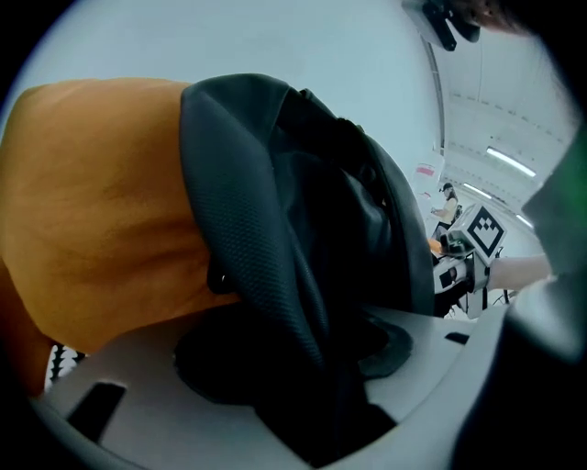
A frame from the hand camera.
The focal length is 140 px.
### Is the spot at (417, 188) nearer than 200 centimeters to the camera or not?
Yes

